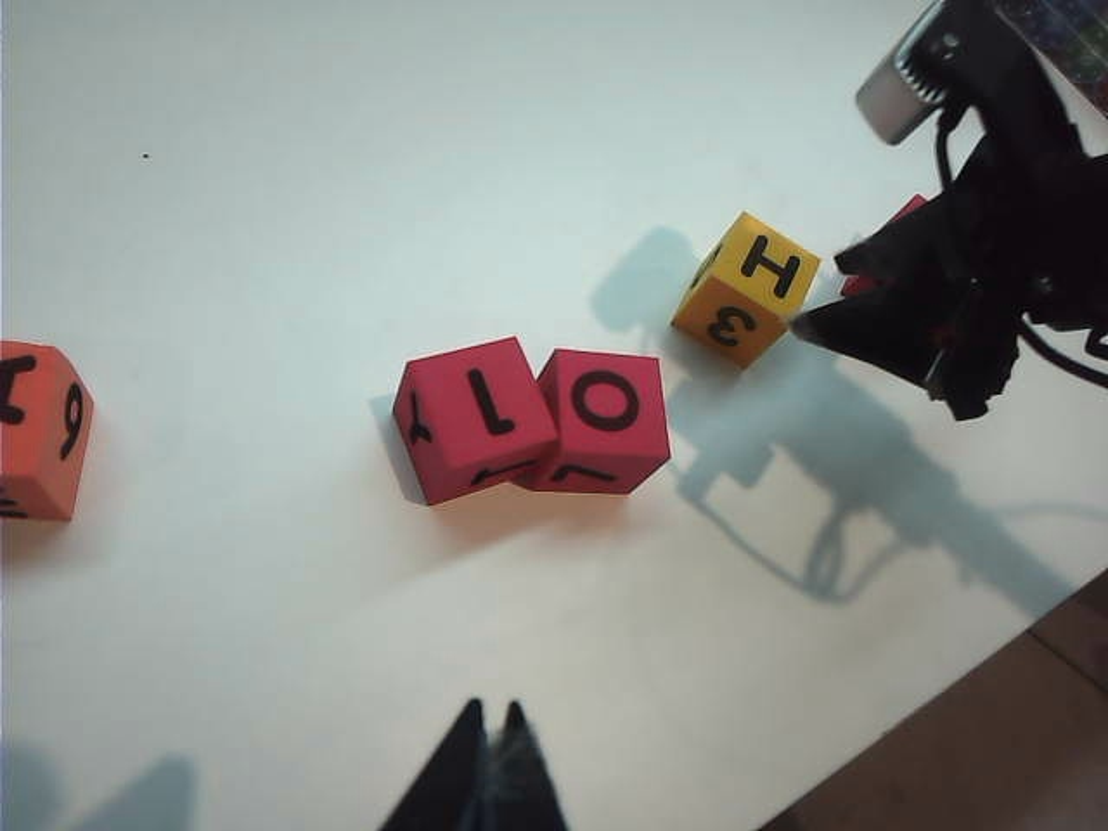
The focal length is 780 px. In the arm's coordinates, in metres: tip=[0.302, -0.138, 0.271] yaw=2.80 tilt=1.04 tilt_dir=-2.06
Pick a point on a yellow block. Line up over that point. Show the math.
Yellow block: pixel (745, 286)
Where the gripper would land: (384, 821)
Error right in the image ≈ 0.144 m
Error up in the image ≈ 0.241 m
Image right, in the arm's axes = (cos(yaw), sin(yaw)) = (cos(2.80), sin(2.80)) = (-0.942, 0.335)
Image up, in the arm's axes = (-sin(yaw), cos(yaw)) = (-0.335, -0.942)
Move = error right × image right + error up × image up = 0.144 × (-0.942, 0.335) + 0.241 × (-0.335, -0.942) = (-0.216, -0.179) m
New position = tip + move = (0.302, -0.138) + (-0.216, -0.179) = (0.086, -0.317) m
Distance to move = √((-0.216)² + (-0.179)²) = 0.281 m
Lined up before moving (within 0.02 m)? 0.281 ≥ 0.02, so no
